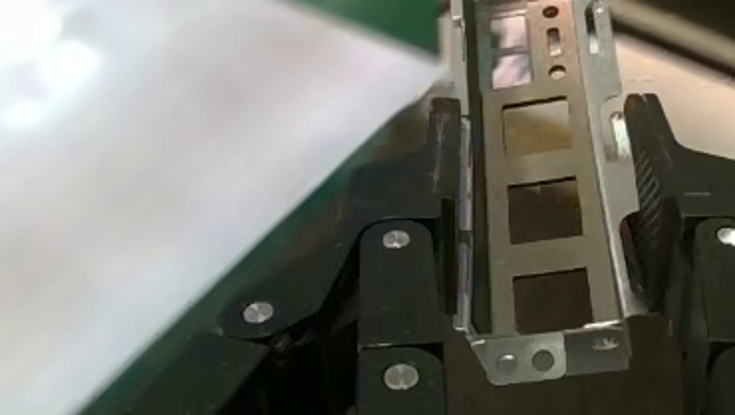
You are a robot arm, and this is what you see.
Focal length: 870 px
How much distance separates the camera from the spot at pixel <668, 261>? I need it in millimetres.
Approx. 128 mm.
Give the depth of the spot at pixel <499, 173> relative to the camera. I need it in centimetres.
Approx. 16.4 cm.
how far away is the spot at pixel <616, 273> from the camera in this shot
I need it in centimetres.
Approx. 14.4 cm.
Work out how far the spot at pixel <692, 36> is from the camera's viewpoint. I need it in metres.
Approx. 1.098 m.
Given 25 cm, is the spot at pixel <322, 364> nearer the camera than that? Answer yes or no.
Yes.
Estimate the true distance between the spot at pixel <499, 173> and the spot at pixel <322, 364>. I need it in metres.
Approx. 0.063 m.
